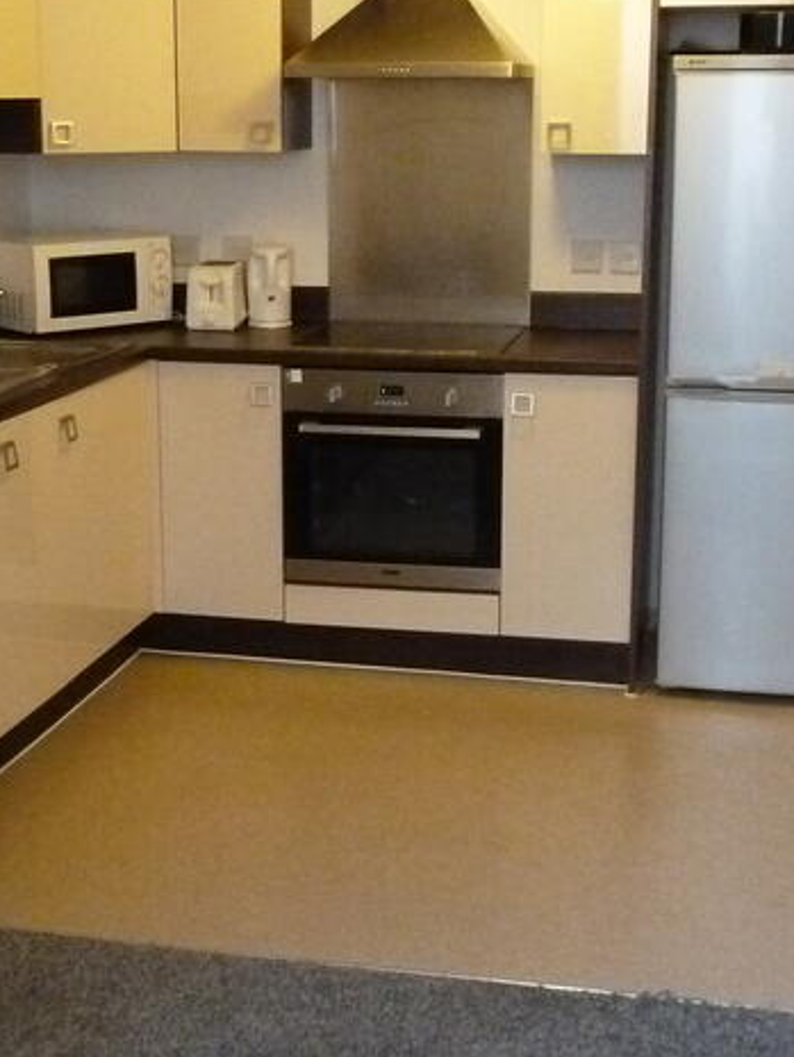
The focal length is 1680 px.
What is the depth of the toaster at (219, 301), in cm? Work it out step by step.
Opposite edges: (215, 261), (215, 332)
Actual size ≈ 20.9 cm
Size in pixels = 332 - 261 = 71 px
Depth = focal length * actual size / size in pixels = 1680 * 20.9 / 71 = 494.5 cm
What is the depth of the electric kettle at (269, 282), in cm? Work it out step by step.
Opposite edges: (269, 244), (269, 330)
Actual size ≈ 25.8 cm
Size in pixels = 330 - 244 = 86 px
Depth = focal length * actual size / size in pixels = 1680 * 25.8 / 86 = 504.0 cm
